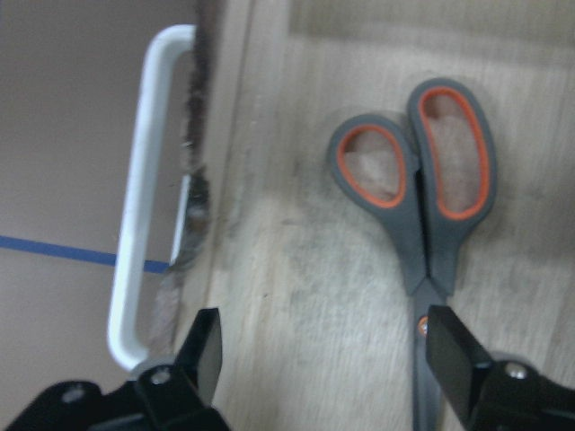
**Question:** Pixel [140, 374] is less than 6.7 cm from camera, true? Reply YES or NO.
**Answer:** NO

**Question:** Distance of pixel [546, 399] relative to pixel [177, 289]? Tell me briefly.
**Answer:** Straight line: 12.8 cm.

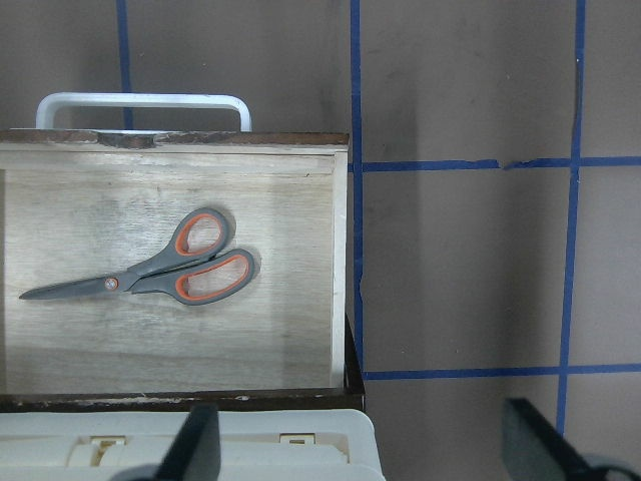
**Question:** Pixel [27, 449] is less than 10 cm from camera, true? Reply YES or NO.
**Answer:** NO

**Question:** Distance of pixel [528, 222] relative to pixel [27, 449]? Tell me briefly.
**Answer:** Straight line: 48.9 cm.

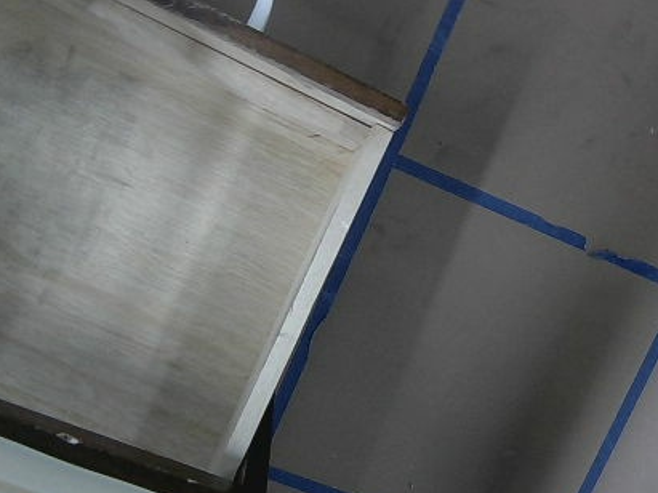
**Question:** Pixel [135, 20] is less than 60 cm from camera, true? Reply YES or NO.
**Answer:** YES

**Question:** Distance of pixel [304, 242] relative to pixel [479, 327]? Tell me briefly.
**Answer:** Straight line: 18.3 cm.

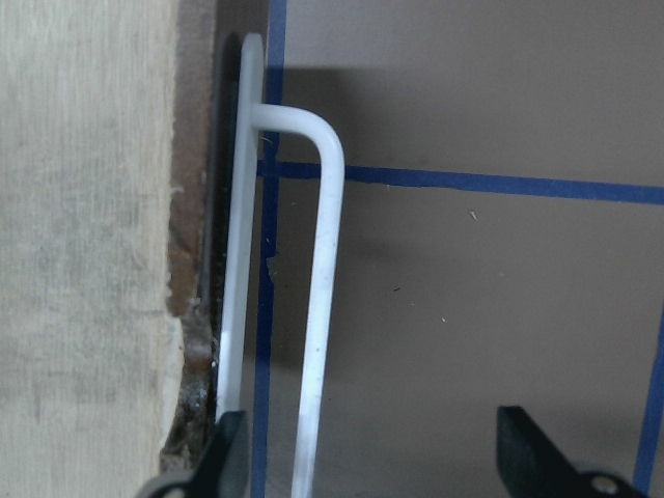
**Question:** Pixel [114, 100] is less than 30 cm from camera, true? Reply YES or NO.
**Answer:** YES

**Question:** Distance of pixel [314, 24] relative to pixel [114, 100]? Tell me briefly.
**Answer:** Straight line: 13.9 cm.

